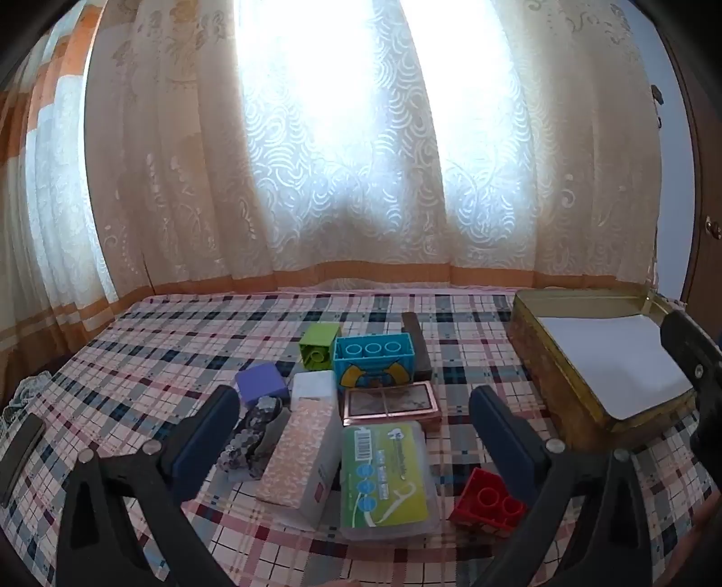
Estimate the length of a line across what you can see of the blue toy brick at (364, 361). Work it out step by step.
True span ≈ 6.5 cm
Edges: (332, 363), (415, 358)
Apparent span = sqrt((415 - 332)^2 + (363 - 358)^2) = 83 px
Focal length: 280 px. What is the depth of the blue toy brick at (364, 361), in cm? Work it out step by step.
Depth = focal length * true span / apparent span = 280 * 6.5 / 83 = 21.9 cm
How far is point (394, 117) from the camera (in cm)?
28.6
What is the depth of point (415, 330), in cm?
26.9
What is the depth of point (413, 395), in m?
0.200
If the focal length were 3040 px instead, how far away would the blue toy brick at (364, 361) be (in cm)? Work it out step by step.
Depth = focal length * true span / apparent span = 3040 * 6.5 / 83 = 238.1 cm
